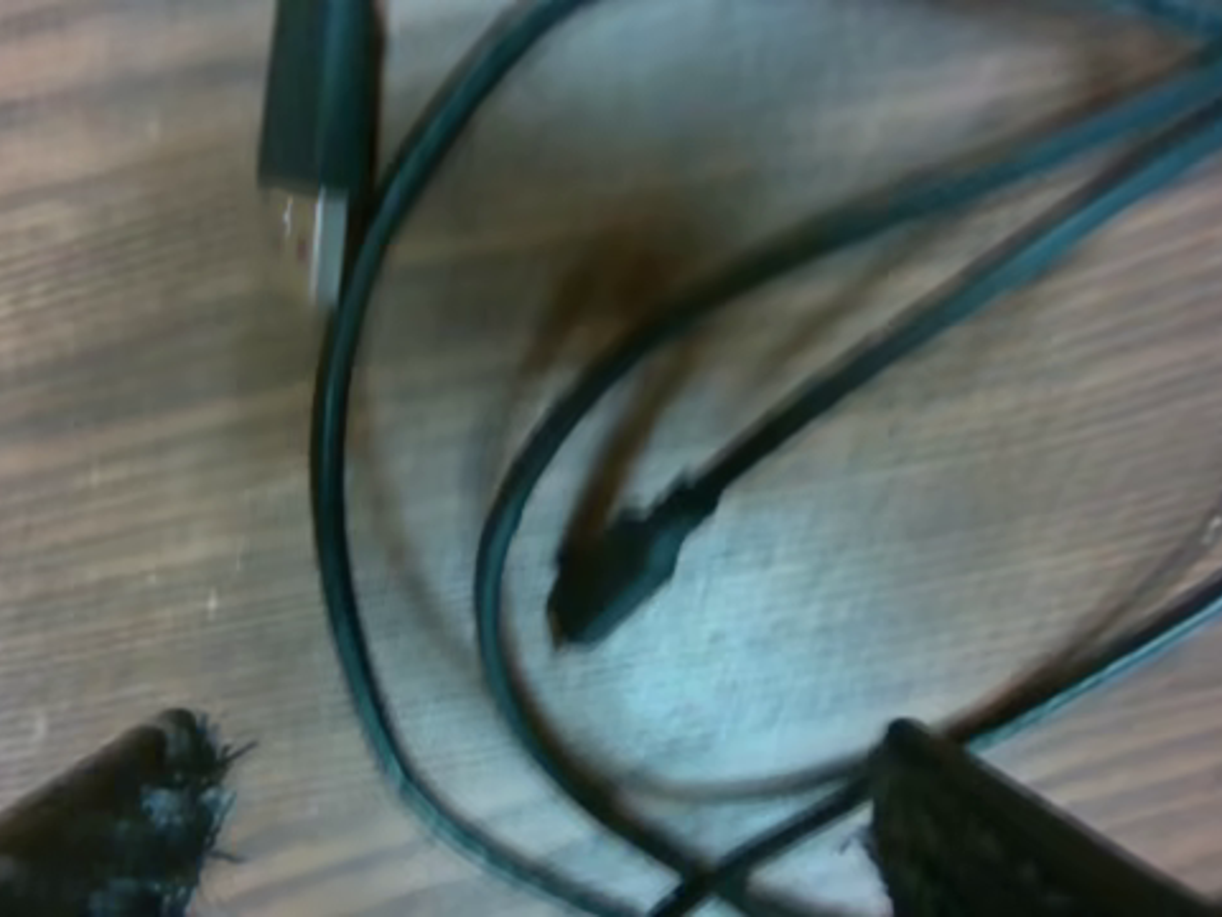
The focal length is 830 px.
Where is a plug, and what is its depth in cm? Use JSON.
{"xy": [322, 100], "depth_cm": 10.1}
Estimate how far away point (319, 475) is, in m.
0.126
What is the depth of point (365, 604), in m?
0.134
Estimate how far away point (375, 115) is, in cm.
10.8
